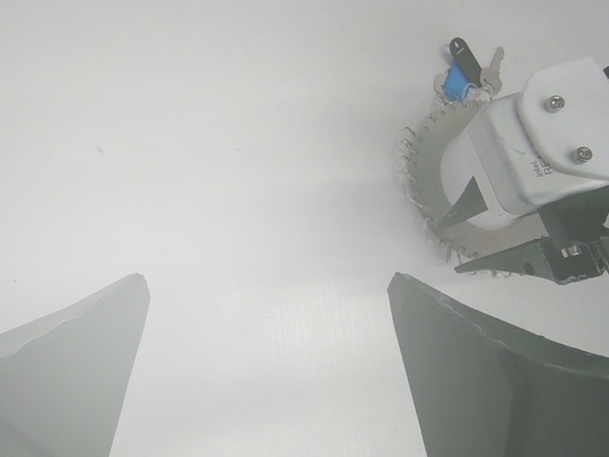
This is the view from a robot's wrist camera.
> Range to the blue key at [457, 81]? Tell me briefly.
It's 37 cm away.
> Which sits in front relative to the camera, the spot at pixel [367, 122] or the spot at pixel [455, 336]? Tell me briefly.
The spot at pixel [455, 336], by the look of it.
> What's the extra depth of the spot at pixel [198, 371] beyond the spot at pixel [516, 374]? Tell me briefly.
by 19 cm
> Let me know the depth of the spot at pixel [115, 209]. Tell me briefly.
It's about 27 cm away.
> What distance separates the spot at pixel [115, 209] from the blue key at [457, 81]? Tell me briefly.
Just about 30 cm.
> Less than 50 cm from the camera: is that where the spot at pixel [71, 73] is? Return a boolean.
true
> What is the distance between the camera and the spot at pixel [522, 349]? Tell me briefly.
Approximately 8 cm.
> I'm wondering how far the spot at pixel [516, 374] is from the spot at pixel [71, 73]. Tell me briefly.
roughly 32 cm
